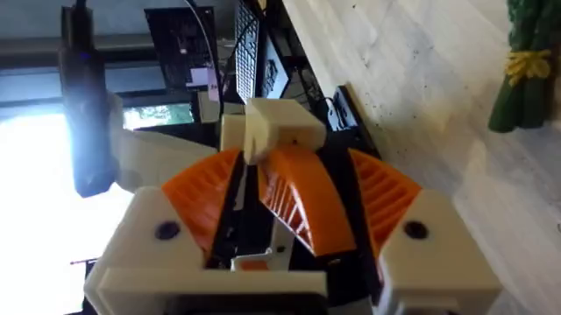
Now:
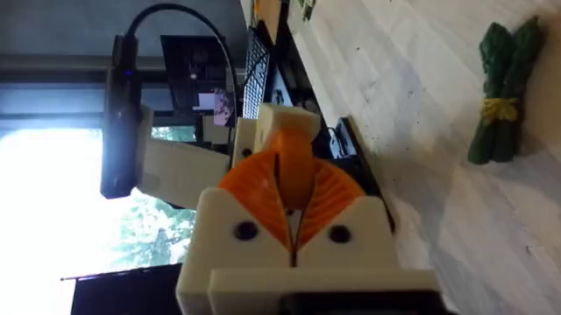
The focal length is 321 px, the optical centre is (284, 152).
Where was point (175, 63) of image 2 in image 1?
[163, 38]
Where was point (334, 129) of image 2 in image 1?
[331, 98]
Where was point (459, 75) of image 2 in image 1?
[475, 27]
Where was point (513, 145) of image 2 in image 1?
[544, 108]
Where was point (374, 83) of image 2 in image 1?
[374, 44]
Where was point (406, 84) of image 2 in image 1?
[410, 43]
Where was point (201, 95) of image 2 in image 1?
[193, 71]
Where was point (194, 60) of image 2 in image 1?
[182, 34]
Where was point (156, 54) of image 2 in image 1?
[144, 30]
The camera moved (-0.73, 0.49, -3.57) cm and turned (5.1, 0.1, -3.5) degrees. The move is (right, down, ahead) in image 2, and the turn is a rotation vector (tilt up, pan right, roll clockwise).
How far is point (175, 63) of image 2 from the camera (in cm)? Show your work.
Match in image 1: (163, 38)
Lens distortion: small
Without the rotation = (163, 38) rotated by (-5.1, -0.1, 3.5) degrees = (172, 62)
Shift in x = 172 - 175 = -3 px, too small to triangulate
Depth by eye: about 197.0 cm
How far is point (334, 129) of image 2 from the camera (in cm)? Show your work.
Match in image 1: (331, 98)
Lens distortion: small
Without the rotation = (331, 98) rotated by (-5.1, -0.1, 3.5) degrees = (332, 130)
Shift in x = 332 - 334 = -2 px, too small to triangulate
Depth by eye: about 53.8 cm
